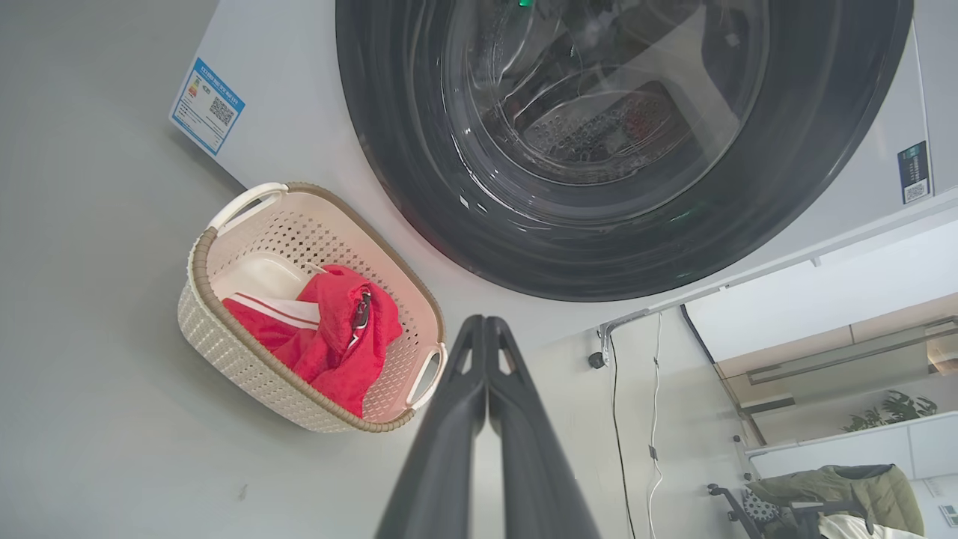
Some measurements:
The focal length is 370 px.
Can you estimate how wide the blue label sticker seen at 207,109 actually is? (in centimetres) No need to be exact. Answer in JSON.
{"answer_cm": 7}

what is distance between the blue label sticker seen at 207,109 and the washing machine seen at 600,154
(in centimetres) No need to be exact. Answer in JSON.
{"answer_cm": 47}

